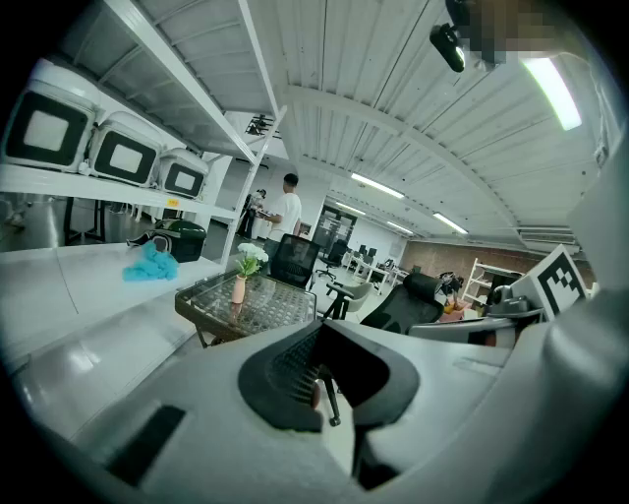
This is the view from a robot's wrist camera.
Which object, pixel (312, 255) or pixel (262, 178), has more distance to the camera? pixel (262, 178)
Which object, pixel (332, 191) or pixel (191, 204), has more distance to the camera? pixel (332, 191)
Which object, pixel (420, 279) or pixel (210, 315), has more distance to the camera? pixel (420, 279)
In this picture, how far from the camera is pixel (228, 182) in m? 4.31
